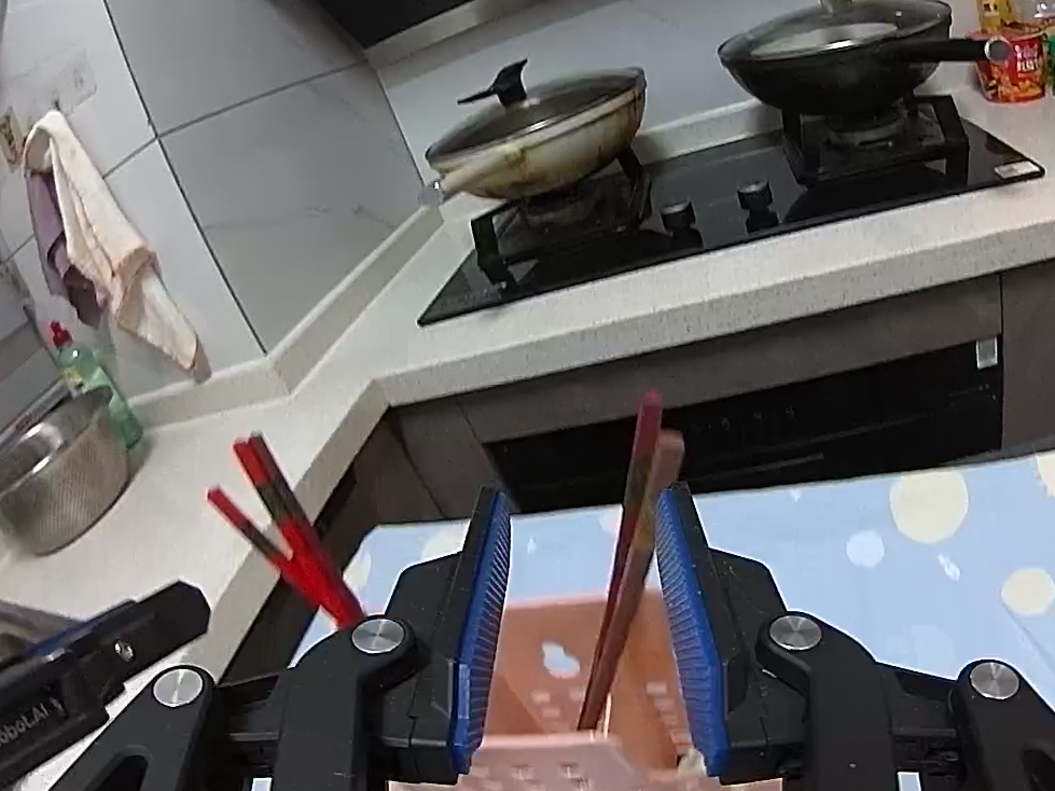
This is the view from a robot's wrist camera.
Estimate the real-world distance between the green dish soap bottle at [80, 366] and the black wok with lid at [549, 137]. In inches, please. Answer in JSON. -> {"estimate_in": 29.4}
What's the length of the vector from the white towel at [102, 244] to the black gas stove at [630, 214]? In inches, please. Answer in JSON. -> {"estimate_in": 26.8}
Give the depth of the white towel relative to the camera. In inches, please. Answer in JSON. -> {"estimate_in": 25.9}
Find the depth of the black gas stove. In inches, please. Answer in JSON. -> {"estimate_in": 33.8}
